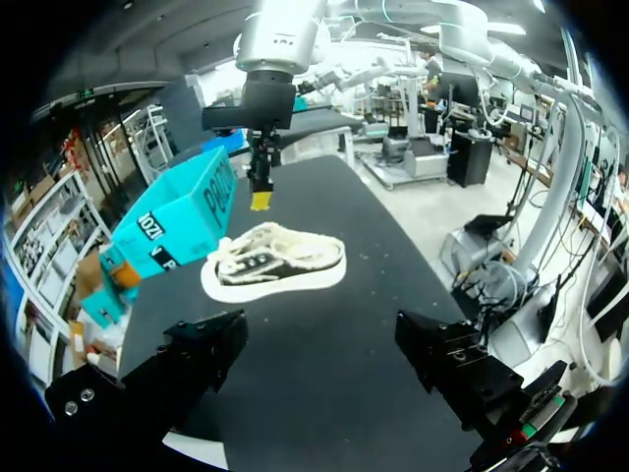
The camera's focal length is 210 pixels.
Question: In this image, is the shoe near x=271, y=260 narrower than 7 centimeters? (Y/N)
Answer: N.

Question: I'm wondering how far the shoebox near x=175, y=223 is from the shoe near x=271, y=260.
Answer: About 25.5 centimeters.

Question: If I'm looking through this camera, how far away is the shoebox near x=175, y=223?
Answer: About 35.7 centimeters.

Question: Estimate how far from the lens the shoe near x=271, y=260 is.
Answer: About 28.3 centimeters.

